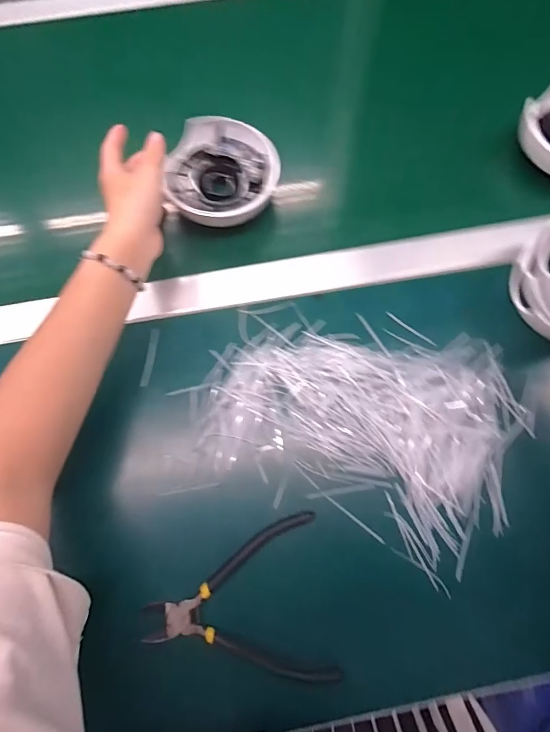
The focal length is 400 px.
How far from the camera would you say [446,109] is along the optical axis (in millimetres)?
590

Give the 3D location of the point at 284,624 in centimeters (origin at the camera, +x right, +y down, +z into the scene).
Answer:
(0.9, 23.8, 36.9)

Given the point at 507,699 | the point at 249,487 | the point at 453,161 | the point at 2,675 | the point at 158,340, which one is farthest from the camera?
the point at 453,161

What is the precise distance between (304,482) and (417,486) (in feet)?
0.31

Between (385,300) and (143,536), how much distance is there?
1.039ft

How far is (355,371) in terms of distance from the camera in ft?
1.21

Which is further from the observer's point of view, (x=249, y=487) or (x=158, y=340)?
(x=158, y=340)

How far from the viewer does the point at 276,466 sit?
1.134 feet

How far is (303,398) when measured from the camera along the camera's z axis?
360 millimetres

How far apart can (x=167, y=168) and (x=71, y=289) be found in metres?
0.19

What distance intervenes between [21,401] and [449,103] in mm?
669

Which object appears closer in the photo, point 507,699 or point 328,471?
point 328,471

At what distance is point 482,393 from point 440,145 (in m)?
0.44

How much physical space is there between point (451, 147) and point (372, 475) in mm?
520

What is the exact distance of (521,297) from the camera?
38.2 centimetres

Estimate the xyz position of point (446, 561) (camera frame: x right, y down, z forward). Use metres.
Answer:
(0.140, 0.160, 0.327)

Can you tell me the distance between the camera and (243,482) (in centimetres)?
34.5

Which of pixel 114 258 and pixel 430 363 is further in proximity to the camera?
pixel 430 363

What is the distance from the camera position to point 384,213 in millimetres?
696

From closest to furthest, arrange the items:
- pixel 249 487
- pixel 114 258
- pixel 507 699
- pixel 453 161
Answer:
pixel 114 258 < pixel 249 487 < pixel 507 699 < pixel 453 161

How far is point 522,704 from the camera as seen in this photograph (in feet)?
1.58

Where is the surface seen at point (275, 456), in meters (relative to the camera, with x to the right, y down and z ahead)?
(0.000, 0.079, 0.348)

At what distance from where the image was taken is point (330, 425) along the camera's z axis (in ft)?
1.16
